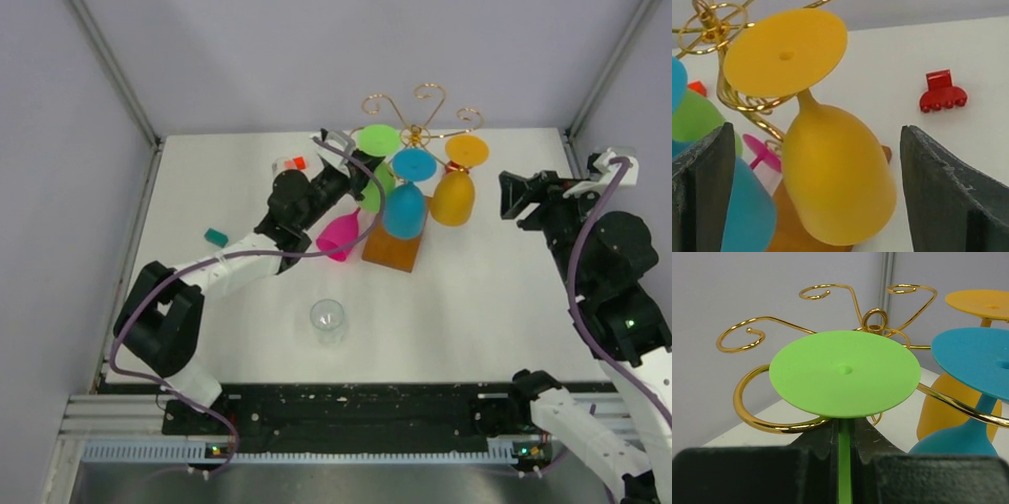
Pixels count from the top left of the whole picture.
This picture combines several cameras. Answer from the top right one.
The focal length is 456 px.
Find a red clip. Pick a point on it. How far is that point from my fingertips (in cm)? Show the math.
Where the fingertips would meet: at (816, 134), depth ≈ 14.9 cm
Red clip: at (943, 92), depth ≈ 60.5 cm
Ahead = object depth - fingertip depth = 60.5 - 14.9 = 45.6 cm
Right of the fingertips ≈ 15.6 cm
Down from the fingertips ≈ 0.7 cm
Straight-line distance = √(ahead² + right² + down²) = √(45.6² + 15.6² + 0.7²) = 48.2 cm
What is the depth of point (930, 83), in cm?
60.7
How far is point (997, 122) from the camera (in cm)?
59.0
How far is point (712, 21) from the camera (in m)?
0.339
